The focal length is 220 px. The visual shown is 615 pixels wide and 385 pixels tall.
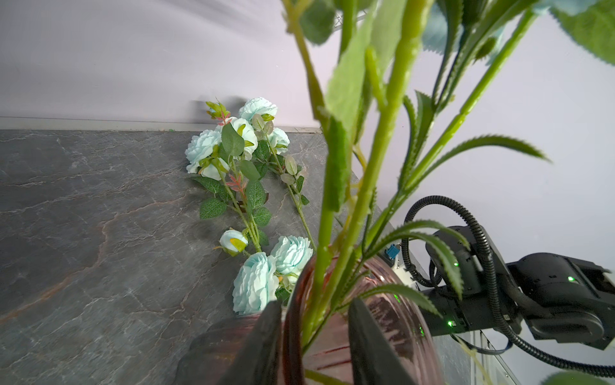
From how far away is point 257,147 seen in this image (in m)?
0.421

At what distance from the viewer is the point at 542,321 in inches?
8.55

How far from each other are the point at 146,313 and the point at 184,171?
0.188m

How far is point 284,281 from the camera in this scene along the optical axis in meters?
0.298

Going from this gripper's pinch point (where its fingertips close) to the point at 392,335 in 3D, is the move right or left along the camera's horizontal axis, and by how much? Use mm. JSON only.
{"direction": "right", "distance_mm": 53}

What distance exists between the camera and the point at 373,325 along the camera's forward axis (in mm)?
77

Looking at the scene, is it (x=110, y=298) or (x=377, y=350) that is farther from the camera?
(x=110, y=298)

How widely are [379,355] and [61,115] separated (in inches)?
17.67

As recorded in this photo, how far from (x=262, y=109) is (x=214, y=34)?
13.5cm

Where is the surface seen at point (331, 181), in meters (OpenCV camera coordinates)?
(0.007, -0.003, 0.070)

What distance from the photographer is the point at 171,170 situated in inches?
12.67

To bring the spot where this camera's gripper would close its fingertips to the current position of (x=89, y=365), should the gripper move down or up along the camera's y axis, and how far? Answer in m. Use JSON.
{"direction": "down", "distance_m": 0.088}

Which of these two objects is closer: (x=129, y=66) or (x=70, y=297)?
(x=70, y=297)

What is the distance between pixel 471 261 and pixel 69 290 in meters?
0.405

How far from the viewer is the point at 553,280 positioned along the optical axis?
21.5 cm

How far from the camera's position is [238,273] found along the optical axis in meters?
0.284

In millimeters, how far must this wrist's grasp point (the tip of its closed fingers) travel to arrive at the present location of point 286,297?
224

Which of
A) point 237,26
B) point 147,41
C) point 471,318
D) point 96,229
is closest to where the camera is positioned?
point 96,229

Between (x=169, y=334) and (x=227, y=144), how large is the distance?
0.748ft

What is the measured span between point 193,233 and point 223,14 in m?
0.326

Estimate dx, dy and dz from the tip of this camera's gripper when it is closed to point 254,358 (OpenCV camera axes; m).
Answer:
(-0.016, -0.004, -0.031)

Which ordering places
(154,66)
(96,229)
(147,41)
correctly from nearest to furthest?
1. (96,229)
2. (147,41)
3. (154,66)

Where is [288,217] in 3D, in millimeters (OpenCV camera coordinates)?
(-38, 49, 419)

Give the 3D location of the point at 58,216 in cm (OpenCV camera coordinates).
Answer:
(-25.6, 2.4, 21.9)

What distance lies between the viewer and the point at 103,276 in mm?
215

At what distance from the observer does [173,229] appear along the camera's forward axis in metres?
0.279

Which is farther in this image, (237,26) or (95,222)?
(237,26)
